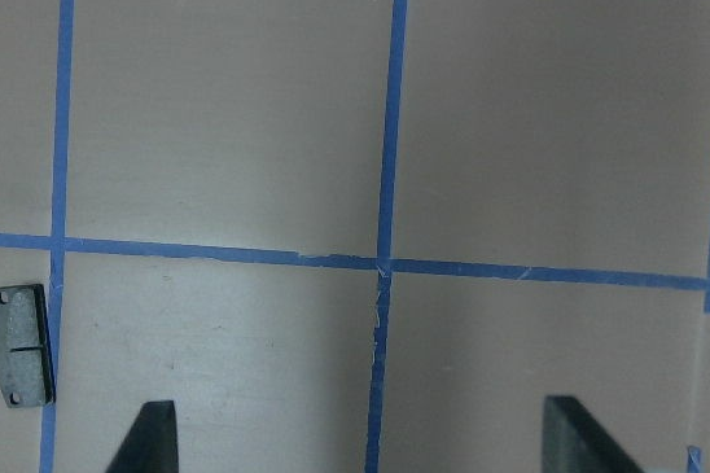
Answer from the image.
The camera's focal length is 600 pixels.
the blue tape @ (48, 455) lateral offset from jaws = left by 8.2 in
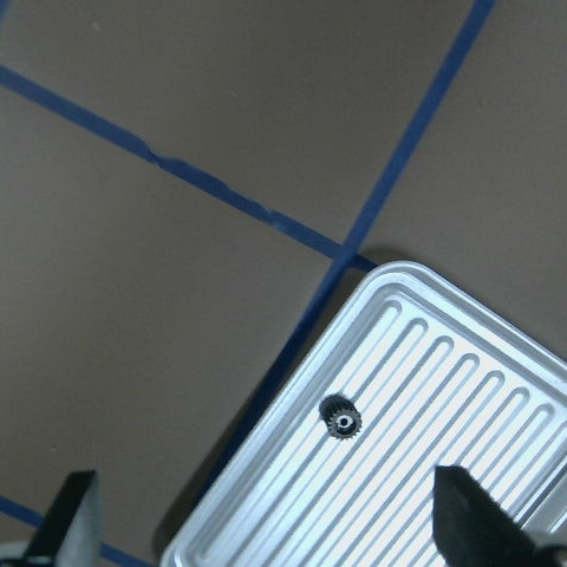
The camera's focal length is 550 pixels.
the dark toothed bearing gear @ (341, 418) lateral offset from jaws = right by 2.5 in
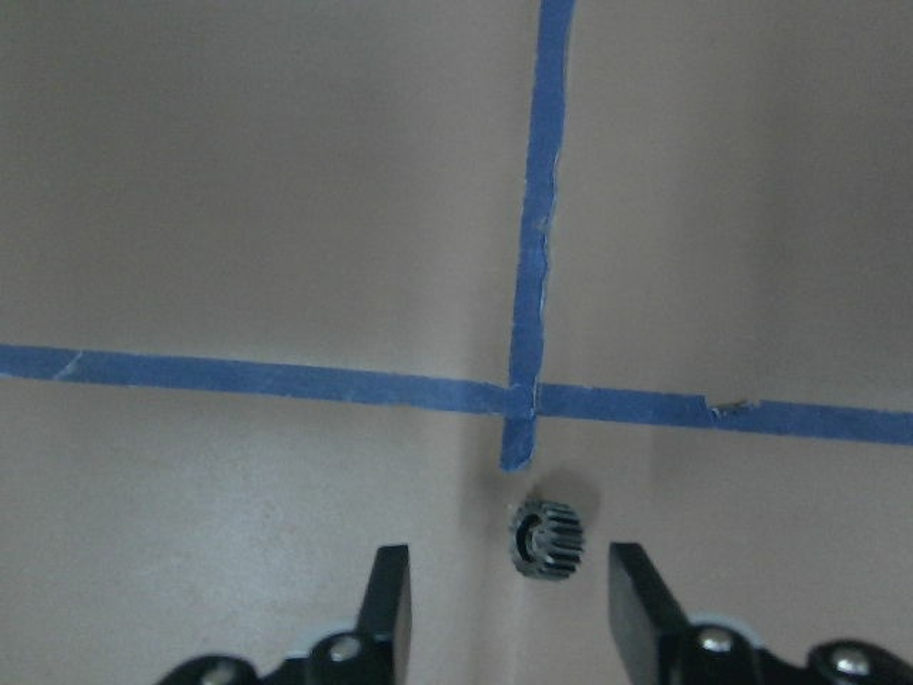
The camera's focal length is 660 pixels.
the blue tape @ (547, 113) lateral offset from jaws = right by 0.6 in
